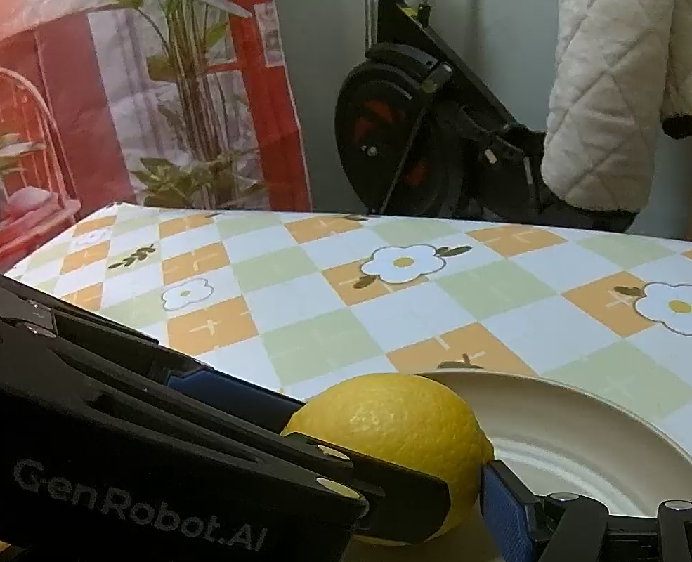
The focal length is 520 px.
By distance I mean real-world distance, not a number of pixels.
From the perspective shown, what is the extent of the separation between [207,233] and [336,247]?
0.140 meters

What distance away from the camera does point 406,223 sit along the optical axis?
410 millimetres

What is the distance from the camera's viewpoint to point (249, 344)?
29.7cm

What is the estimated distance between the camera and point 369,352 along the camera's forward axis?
27.0cm

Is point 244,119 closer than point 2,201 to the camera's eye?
No

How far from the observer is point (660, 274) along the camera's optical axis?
0.287 m

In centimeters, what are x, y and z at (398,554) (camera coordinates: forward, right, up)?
(15.7, 1.7, -9.0)

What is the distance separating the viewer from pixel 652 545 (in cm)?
7.3

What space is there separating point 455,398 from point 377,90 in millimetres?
1173

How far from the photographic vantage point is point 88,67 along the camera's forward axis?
83.7cm

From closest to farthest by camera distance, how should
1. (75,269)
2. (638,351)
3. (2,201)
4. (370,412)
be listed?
(370,412)
(638,351)
(75,269)
(2,201)

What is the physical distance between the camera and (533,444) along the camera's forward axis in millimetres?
179

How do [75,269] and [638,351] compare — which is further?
[75,269]

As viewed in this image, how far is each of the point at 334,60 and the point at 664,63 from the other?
110.6 centimetres

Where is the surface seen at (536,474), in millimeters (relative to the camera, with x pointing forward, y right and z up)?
(171, 68, -69)

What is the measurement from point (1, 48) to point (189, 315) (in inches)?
30.81

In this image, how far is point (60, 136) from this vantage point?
85.1 centimetres

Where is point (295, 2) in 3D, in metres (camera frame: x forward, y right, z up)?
(1.348, -0.156, 0.800)

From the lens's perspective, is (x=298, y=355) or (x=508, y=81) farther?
(x=508, y=81)

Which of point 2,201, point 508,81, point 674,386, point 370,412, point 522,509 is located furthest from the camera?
point 508,81

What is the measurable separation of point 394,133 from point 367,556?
115.7cm

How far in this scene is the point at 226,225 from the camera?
1.554 feet

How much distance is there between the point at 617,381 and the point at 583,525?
160 millimetres
